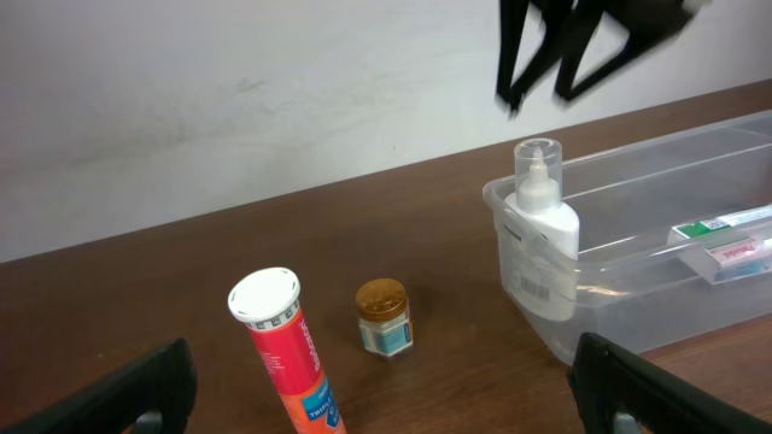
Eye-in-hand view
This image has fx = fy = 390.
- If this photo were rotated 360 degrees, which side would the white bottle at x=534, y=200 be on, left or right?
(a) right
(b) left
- (a) right
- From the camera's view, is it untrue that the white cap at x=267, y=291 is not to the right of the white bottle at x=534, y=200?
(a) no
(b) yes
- (a) no
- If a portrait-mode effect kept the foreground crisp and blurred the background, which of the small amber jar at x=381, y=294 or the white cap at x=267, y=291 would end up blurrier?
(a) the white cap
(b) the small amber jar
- (b) the small amber jar
